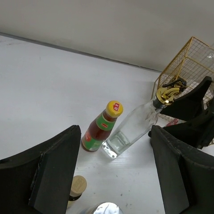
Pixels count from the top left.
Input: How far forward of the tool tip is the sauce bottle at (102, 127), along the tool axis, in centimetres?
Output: 12.2
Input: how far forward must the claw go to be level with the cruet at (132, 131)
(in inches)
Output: 4.8
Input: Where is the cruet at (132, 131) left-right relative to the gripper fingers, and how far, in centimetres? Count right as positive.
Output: 2.8
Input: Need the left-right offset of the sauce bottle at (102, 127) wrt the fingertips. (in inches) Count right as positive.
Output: -1.4
